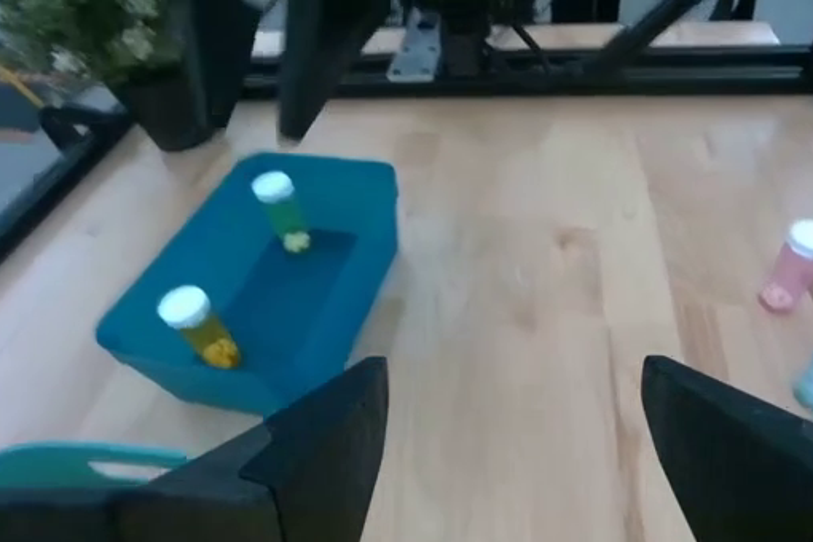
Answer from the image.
Centered and lined up on top of the blue bin seen at (292,300), would the pink bottle seen at (812,241) extend past both ends of it? No
Which image half, left or right, should the arm drop a lid in so it shares a side with the pink bottle seen at (812,241)? Right
